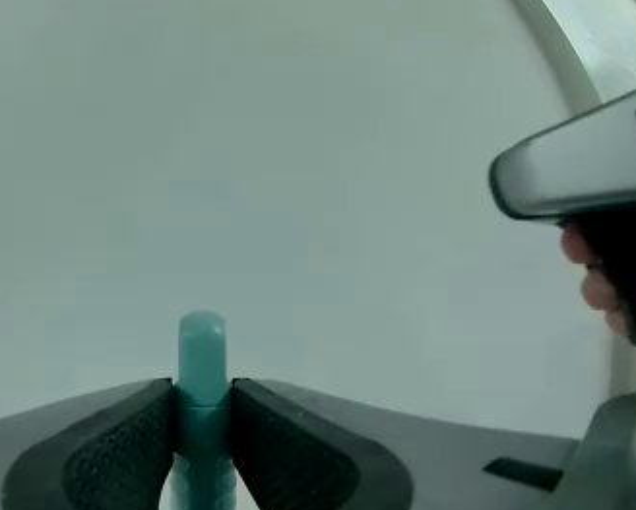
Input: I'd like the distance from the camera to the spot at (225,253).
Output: Around 20.3 centimetres
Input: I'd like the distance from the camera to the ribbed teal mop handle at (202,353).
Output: Around 9.8 centimetres
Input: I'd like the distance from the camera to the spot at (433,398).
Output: Around 23.9 centimetres
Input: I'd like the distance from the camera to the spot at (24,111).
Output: Around 16.2 centimetres
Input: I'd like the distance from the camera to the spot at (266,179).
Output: Around 22.0 centimetres
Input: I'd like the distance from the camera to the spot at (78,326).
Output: Around 16.2 centimetres
